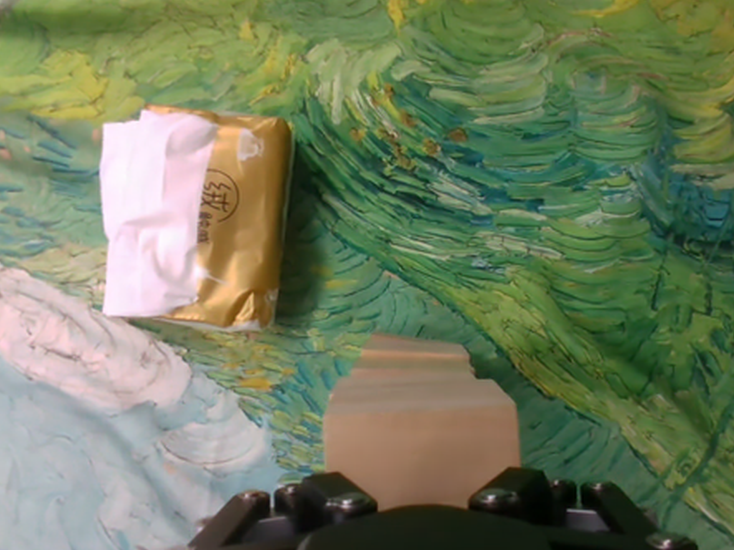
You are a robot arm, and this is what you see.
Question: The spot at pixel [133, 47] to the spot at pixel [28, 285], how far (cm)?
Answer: 18 cm

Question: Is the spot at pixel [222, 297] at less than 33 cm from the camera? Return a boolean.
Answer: False

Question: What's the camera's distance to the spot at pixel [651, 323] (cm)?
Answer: 51 cm

